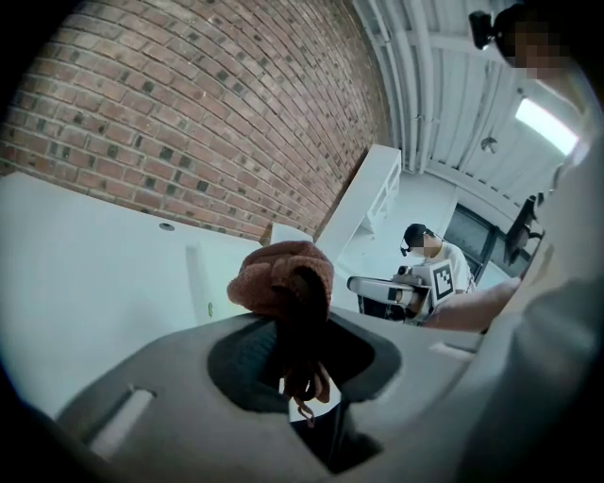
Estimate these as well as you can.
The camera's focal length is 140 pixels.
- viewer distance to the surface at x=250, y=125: 496 millimetres
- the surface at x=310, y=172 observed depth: 875 millimetres
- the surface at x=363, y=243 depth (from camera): 1717 millimetres
